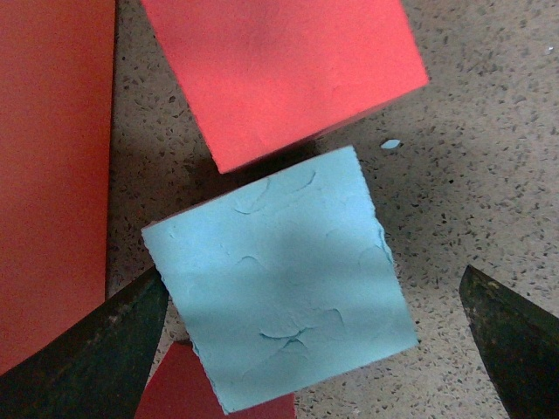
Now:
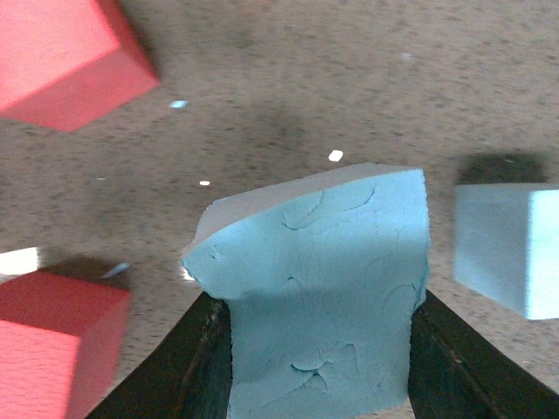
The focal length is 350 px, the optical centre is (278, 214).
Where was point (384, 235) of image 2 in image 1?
moved
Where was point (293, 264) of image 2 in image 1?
moved
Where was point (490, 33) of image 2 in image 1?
out of view
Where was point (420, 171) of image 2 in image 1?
moved
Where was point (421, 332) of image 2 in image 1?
on the gripper
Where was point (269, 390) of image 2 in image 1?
moved
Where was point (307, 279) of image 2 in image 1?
moved
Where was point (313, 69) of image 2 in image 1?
out of view
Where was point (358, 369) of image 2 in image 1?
moved
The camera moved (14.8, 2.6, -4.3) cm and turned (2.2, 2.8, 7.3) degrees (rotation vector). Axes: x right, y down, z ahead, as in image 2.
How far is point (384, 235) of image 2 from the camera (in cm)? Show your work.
Match in image 1: it moved, so can't triangulate
Depth: about 7.8 cm
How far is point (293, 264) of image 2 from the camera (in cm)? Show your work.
Match in image 1: it moved, so can't triangulate
Depth: about 7.9 cm
